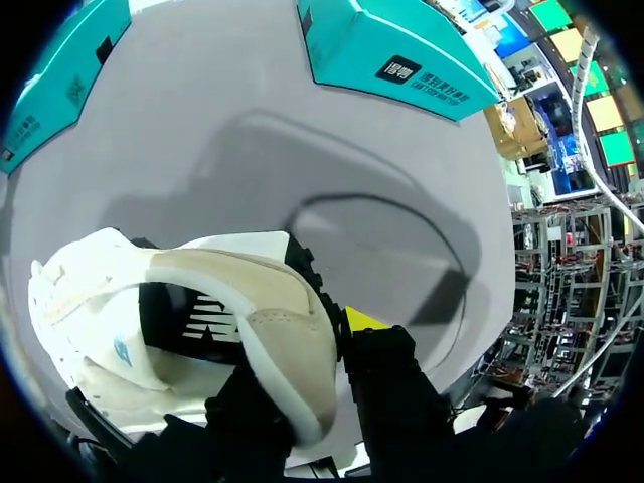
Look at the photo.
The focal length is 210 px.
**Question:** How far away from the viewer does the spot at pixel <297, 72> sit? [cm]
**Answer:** The range from the camera to the spot at pixel <297, 72> is 25 cm.

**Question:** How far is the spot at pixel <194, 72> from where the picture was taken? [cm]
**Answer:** The range from the camera to the spot at pixel <194, 72> is 19 cm.

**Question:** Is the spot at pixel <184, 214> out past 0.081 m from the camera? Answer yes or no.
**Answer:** Yes.

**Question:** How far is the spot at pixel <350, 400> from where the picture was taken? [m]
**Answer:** Measured from the camera, the spot at pixel <350, 400> is 0.24 m away.

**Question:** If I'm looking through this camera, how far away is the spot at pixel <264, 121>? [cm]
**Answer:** From the lens, the spot at pixel <264, 121> is about 23 cm away.

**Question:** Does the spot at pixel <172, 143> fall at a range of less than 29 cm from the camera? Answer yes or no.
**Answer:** Yes.

